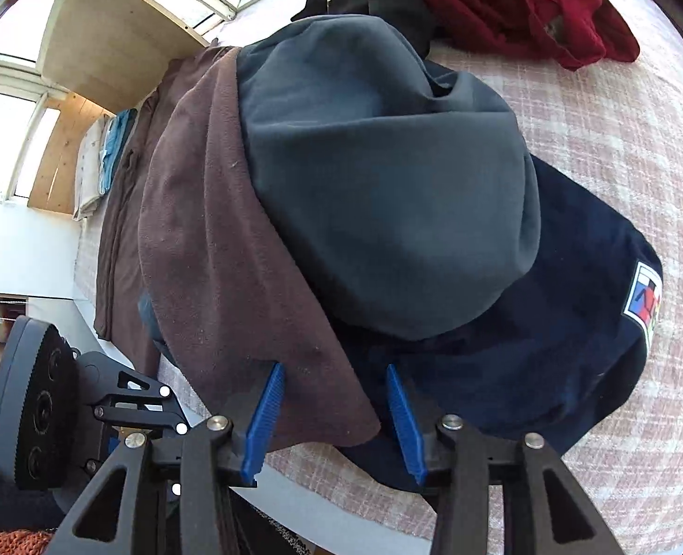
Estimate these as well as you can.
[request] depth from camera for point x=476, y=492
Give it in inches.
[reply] Around 1.9 inches.
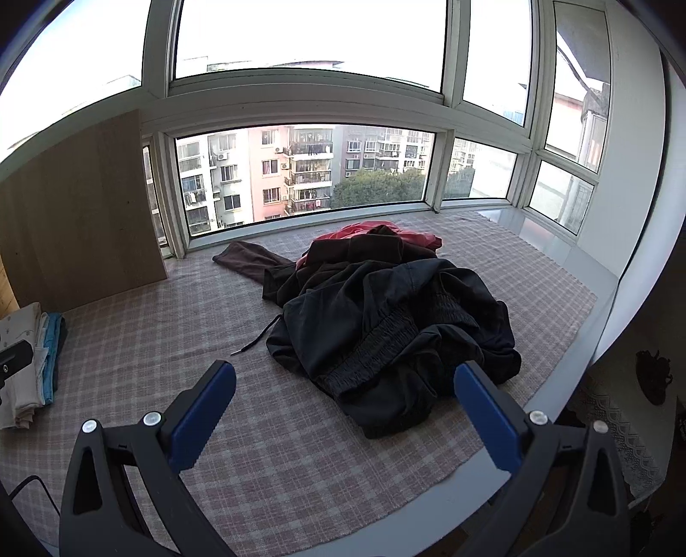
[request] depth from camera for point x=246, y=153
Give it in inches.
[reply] Around 24.2 inches.
